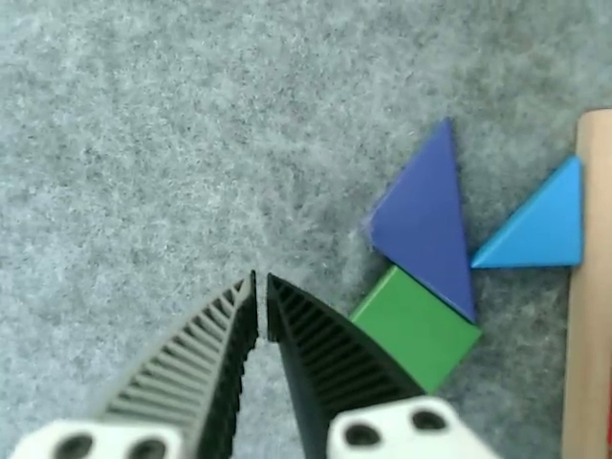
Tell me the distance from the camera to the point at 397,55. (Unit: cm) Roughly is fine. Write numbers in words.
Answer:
Fifteen centimetres
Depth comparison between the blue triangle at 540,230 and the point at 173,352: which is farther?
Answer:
The blue triangle at 540,230
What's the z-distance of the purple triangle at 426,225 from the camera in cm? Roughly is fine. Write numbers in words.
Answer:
Fourteen centimetres
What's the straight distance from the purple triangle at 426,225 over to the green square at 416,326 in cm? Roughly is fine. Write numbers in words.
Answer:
Three centimetres
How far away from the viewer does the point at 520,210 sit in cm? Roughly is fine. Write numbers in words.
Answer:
Fourteen centimetres
